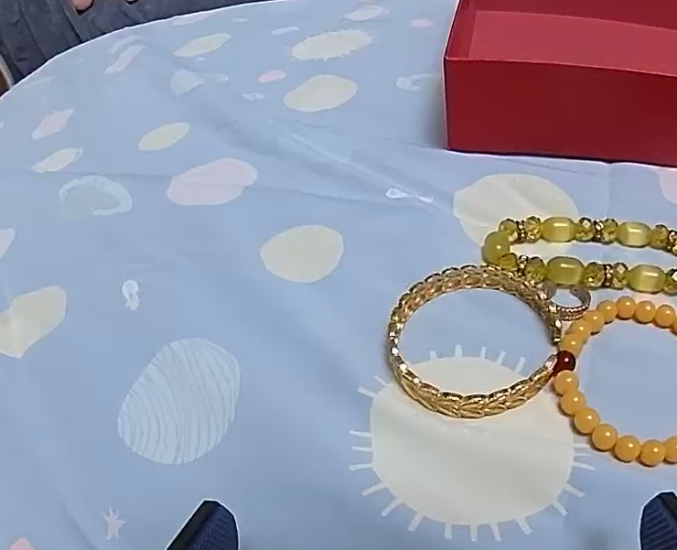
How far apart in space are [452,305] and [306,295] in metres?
0.05

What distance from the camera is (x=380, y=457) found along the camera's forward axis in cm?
15.4

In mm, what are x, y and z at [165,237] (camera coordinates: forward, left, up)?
(251, 80, 18)

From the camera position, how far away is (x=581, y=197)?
0.740 feet

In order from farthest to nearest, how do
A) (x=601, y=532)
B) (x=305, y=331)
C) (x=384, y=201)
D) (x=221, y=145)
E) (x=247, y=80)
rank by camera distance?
(x=247, y=80) → (x=221, y=145) → (x=384, y=201) → (x=305, y=331) → (x=601, y=532)

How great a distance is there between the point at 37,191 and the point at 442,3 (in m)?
0.36

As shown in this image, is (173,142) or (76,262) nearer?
(76,262)

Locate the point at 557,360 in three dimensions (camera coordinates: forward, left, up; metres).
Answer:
(0.164, -0.068, -0.026)

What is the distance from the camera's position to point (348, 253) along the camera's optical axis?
0.22m

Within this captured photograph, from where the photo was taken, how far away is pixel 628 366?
16.0 cm

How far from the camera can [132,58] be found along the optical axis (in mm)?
481

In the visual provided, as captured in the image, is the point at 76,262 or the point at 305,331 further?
the point at 76,262

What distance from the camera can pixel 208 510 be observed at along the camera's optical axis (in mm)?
110

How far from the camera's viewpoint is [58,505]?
0.519ft

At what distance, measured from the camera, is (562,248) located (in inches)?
8.10

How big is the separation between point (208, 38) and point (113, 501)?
0.44m

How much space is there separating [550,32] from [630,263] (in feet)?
0.85

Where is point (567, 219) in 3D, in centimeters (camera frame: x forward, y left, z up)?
(20.8, -8.9, 2.4)

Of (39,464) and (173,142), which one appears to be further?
(173,142)

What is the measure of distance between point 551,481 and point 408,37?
350 mm

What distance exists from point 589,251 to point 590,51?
0.22m

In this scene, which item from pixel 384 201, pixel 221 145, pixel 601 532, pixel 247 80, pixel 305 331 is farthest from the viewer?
pixel 247 80

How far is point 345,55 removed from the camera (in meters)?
0.38
